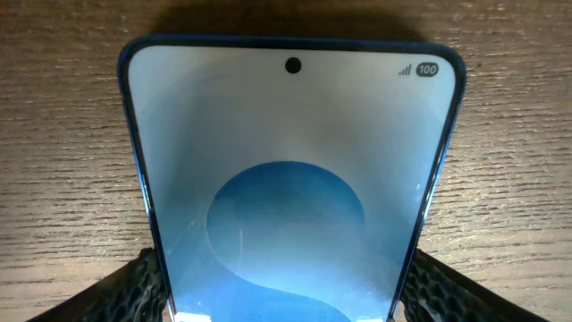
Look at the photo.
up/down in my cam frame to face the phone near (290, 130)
Up.
